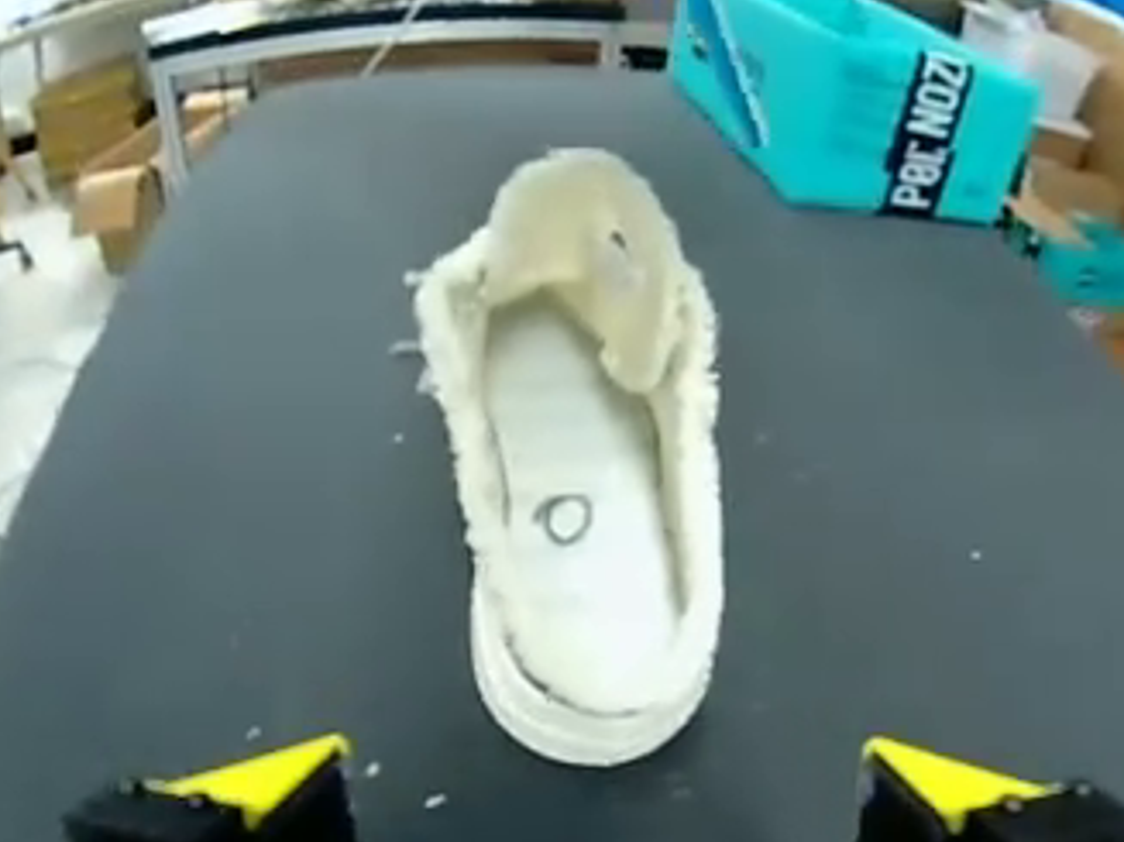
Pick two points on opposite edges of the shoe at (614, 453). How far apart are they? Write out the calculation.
True size ≈ 7.9 cm
Edges: (454, 475), (713, 440)
Size in the image = √((713 − 454)² + (475 − 440)²) = 261 px
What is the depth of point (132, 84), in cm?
211.0
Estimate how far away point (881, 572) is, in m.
0.28
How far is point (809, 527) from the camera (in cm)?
29.6
